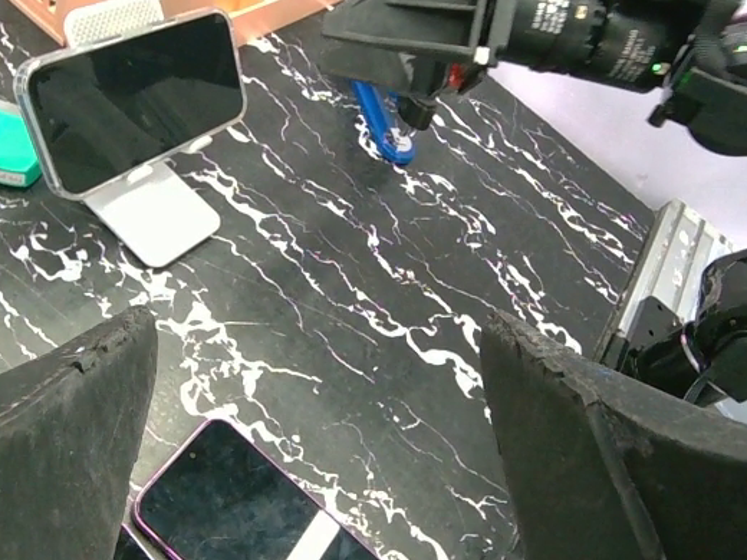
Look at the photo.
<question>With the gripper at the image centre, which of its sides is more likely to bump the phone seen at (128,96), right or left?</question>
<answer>left</answer>
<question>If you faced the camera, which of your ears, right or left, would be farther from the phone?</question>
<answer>left</answer>
